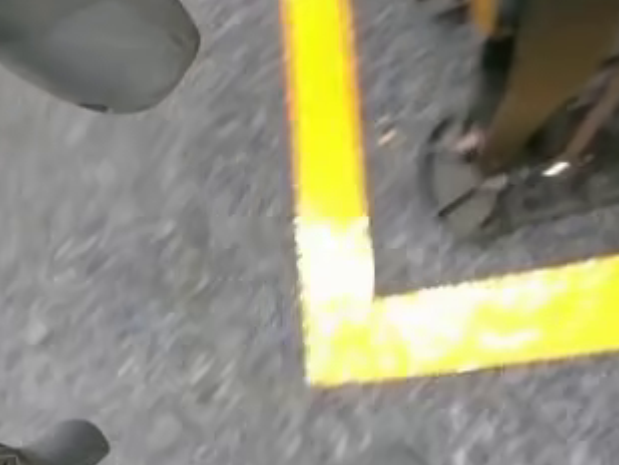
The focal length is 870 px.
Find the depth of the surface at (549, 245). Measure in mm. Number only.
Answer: 727
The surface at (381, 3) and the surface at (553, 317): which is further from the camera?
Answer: surface at (381, 3)
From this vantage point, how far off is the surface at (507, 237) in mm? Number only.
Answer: 747
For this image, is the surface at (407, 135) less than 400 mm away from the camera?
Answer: No
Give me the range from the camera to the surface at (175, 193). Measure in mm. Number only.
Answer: 952
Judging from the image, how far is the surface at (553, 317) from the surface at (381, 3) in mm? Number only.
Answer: 352
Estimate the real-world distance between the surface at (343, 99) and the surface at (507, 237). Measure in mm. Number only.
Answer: 221
